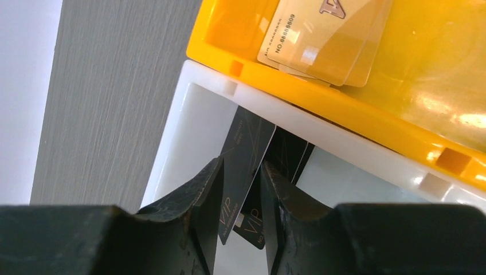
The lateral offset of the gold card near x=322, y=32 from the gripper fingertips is 4.9 centimeters to the right.
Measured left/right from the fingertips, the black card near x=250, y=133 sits 0.7 centimeters to the right.
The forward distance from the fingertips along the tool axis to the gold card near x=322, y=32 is 5.9 centimeters.
